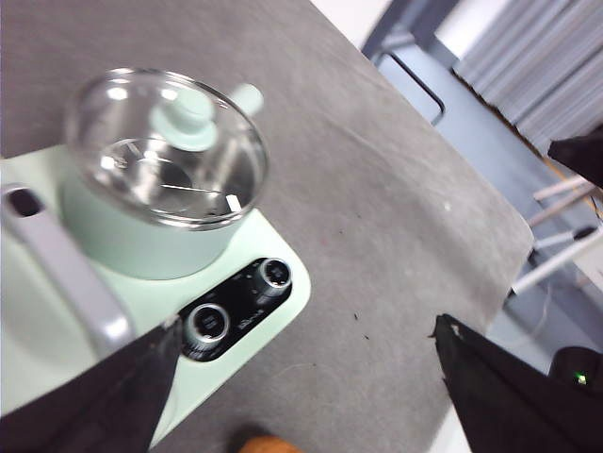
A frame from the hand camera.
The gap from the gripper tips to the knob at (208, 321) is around 10 in.
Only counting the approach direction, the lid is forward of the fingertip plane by 8 in.
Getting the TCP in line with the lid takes 4 in left and 1 in up.
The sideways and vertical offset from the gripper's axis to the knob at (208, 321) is 3 in left and 5 in down.
